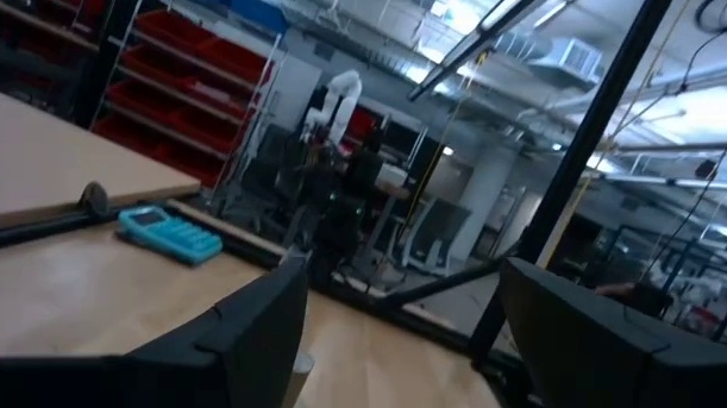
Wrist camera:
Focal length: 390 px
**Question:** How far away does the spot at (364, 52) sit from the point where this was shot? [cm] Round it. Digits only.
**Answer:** 504

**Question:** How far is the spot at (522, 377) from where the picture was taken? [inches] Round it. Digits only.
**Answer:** 29

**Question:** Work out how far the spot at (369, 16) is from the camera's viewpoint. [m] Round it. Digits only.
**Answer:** 4.66

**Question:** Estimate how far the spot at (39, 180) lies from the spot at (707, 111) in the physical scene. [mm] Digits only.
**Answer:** 5127

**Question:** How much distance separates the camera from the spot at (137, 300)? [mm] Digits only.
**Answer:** 479

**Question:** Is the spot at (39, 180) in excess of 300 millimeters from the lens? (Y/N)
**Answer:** Y.

